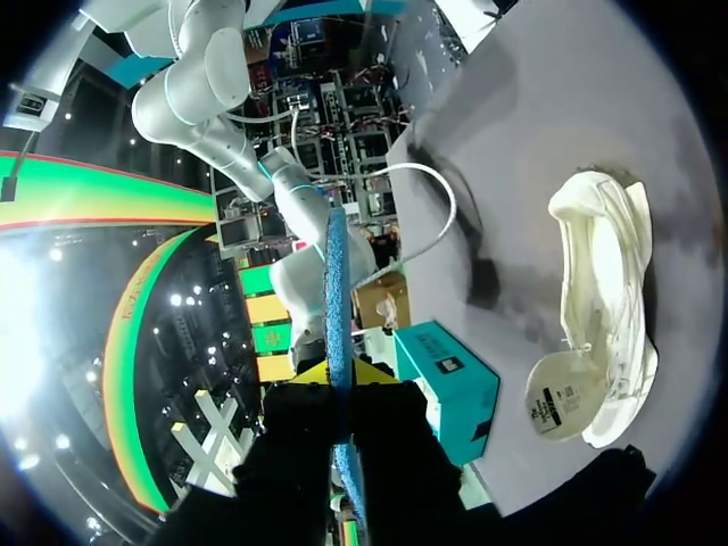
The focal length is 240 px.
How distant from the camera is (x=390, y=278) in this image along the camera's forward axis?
3602 millimetres

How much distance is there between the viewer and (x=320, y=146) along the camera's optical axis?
6.972 ft

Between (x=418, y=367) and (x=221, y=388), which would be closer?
(x=418, y=367)

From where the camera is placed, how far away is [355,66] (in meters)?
2.057

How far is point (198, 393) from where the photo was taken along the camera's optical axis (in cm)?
429.6

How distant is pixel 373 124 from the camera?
217.6cm

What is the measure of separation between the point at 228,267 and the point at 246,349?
2.696 metres

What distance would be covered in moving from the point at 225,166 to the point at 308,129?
6.467ft

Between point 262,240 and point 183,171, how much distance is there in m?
5.088

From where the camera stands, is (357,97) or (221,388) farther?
(221,388)

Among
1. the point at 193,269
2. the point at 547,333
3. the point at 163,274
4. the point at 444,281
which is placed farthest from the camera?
the point at 193,269

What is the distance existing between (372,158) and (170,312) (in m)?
5.251

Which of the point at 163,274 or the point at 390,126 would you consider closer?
the point at 390,126

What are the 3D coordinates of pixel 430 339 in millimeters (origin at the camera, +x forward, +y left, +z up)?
(628, -207, -187)

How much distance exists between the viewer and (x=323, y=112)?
2202 mm

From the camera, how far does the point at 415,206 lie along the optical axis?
0.728 meters

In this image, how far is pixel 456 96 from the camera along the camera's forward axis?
343mm

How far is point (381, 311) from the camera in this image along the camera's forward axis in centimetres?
300.8

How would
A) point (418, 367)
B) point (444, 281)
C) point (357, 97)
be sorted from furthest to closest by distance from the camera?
point (357, 97), point (444, 281), point (418, 367)

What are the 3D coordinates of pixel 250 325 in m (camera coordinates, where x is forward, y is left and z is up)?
(6.795, 3.222, -1.647)

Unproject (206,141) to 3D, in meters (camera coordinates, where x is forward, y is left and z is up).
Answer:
(0.338, 0.279, 0.245)

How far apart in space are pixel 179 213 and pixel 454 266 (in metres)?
5.865

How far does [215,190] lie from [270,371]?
20.885 feet
